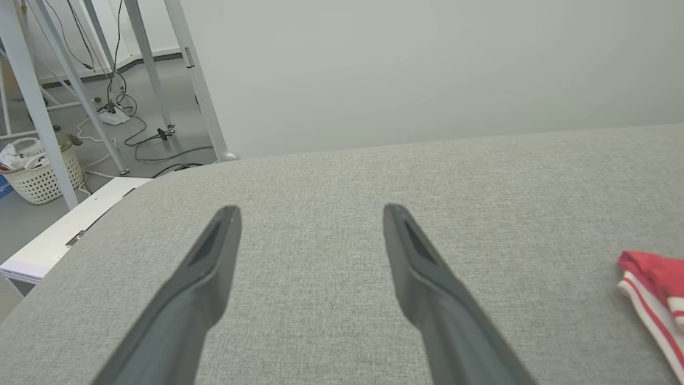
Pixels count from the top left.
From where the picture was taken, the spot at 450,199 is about 314 millimetres away.
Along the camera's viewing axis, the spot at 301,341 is 217 millimetres out.
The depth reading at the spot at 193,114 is 1673 millimetres.
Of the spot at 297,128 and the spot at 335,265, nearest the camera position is the spot at 335,265.
